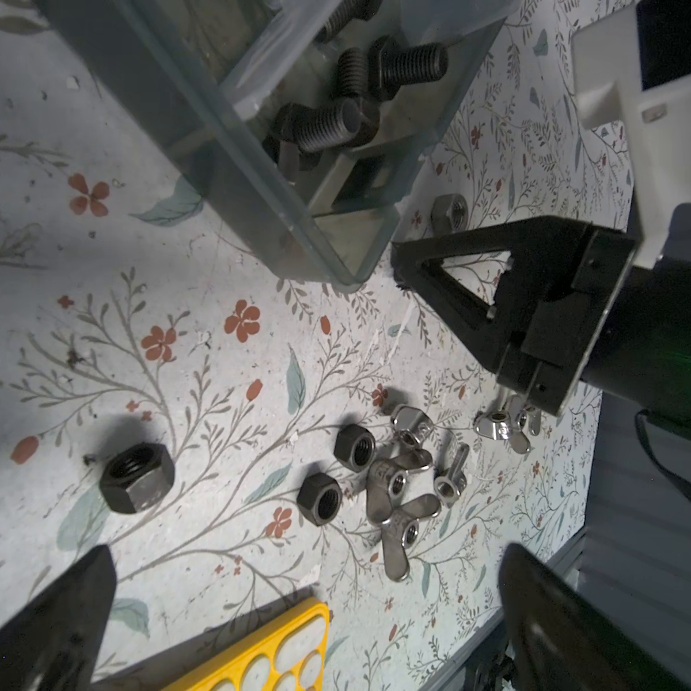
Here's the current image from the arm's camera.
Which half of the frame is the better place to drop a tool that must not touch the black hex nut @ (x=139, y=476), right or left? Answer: Right.
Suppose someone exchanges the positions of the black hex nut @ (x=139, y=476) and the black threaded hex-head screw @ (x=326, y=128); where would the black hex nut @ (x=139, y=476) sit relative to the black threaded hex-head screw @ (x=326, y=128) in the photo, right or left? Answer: Right.
